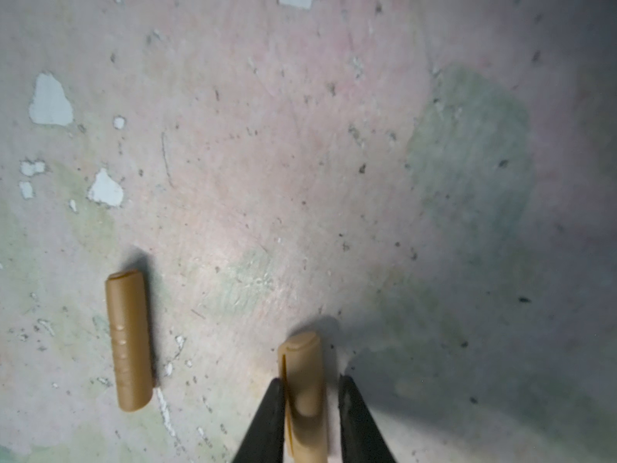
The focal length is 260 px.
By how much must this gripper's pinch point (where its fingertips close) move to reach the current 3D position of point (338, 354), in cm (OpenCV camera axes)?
(1.2, -1.2, 0.1)

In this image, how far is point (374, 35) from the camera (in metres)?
0.072

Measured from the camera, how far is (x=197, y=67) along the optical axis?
0.085 m

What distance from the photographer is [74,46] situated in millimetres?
93

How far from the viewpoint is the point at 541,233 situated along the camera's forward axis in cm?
7.2

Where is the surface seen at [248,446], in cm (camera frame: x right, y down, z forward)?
(-1.5, 5.0, 6.2)

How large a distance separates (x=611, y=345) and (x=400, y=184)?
0.244ft

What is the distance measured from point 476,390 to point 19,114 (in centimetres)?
19.3

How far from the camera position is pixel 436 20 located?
0.069m

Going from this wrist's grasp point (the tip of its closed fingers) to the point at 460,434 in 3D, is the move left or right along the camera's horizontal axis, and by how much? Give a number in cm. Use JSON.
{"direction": "right", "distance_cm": 5.4}

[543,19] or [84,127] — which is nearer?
[543,19]

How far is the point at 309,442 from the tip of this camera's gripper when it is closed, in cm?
1.8

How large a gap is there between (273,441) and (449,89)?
0.098 m

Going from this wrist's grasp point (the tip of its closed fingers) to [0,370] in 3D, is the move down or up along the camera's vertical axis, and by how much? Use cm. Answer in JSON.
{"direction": "down", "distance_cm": 1.8}

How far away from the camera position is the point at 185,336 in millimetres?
108

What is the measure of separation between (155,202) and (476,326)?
0.118 metres

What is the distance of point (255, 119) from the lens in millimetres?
84

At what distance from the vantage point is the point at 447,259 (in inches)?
3.11

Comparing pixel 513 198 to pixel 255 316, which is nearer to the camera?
pixel 513 198

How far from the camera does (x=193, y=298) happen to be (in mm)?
103

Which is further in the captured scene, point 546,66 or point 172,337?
point 172,337

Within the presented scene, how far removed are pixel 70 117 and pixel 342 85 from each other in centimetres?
10.1

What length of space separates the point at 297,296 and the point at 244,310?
0.022 meters

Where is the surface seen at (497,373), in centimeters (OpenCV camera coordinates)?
(6.1, 4.3, 8.2)

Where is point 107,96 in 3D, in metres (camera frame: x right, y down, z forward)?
(-0.071, -0.044, 0.094)
